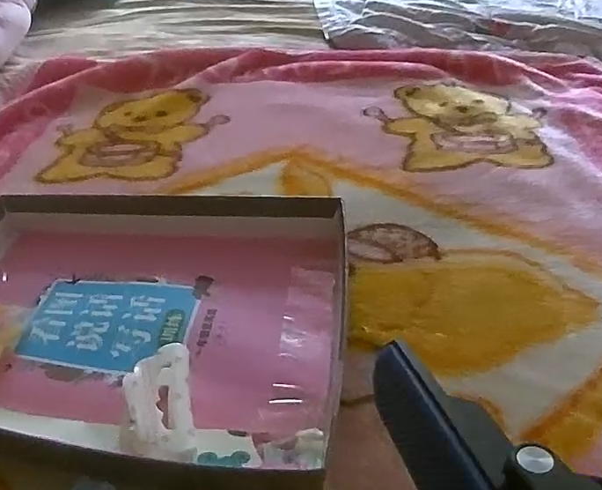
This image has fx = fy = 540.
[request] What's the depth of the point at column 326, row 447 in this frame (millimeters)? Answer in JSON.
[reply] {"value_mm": 248}
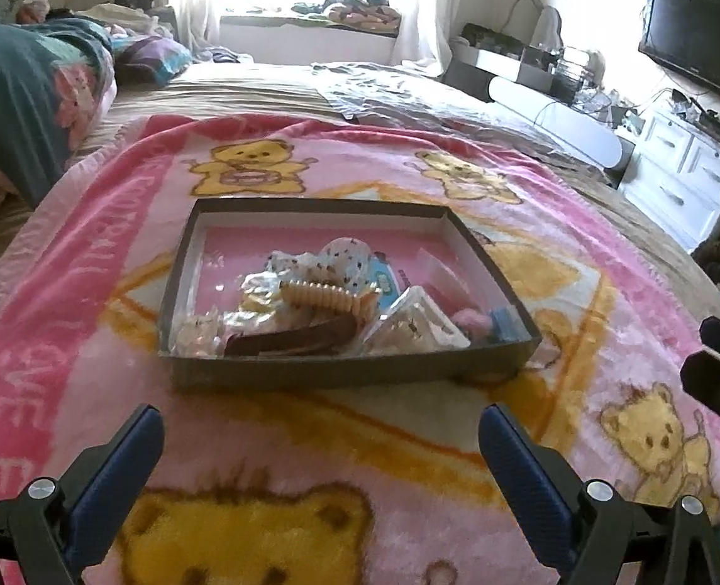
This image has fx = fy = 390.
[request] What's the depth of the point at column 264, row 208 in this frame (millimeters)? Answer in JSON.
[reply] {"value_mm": 418}
